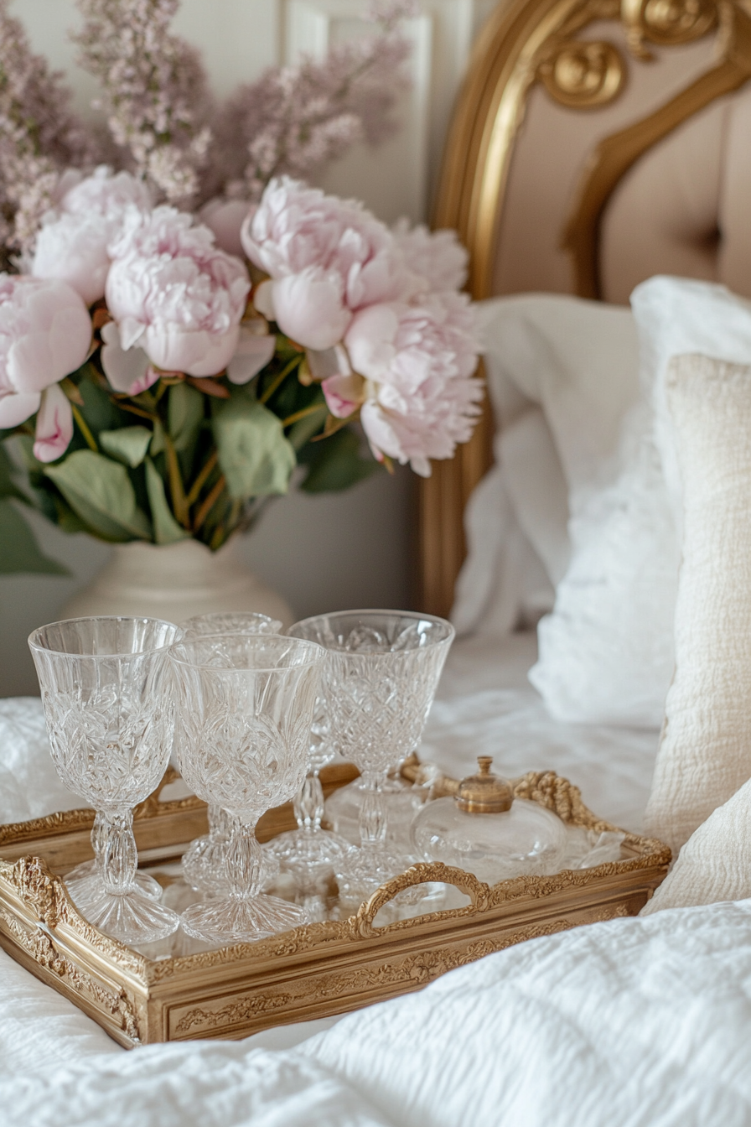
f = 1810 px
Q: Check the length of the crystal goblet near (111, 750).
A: 177 millimetres
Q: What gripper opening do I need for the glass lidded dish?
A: 88 millimetres
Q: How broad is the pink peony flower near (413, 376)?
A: 115 millimetres
